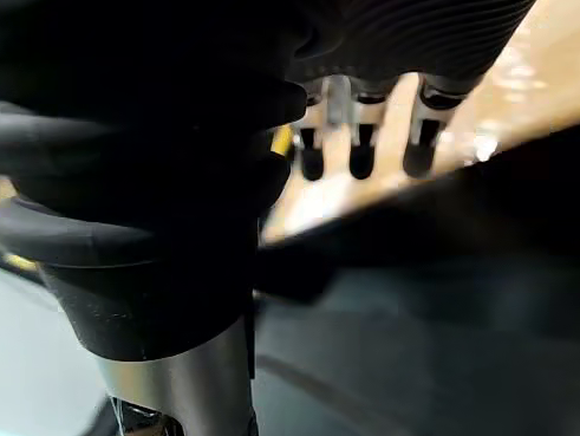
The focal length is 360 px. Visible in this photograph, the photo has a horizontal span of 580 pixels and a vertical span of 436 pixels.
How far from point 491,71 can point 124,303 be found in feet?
0.445

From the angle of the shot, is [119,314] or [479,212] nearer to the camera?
[119,314]

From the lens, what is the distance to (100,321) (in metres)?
0.068

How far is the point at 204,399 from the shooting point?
76 mm

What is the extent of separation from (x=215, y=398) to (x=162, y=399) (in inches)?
0.42

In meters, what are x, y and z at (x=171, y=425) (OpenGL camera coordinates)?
(-0.024, -0.043, -0.077)

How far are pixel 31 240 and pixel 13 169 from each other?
0.012 metres

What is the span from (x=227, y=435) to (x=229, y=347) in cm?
2.4

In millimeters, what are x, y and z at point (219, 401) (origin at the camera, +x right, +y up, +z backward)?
(-15, -39, -79)

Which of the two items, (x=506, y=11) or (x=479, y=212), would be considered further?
(x=479, y=212)

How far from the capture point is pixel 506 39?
7.9cm

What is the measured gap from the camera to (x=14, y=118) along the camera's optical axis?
0.172 ft

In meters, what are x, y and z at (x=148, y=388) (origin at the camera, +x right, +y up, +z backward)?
(-0.028, -0.033, -0.073)

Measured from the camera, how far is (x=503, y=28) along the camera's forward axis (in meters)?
0.074

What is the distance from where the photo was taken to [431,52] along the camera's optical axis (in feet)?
0.268

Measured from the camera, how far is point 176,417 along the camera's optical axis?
75mm

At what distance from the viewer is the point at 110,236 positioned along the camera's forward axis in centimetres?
5.8

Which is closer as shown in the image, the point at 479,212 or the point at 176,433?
the point at 176,433

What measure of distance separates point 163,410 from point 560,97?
0.453 ft

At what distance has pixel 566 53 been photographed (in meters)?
0.110
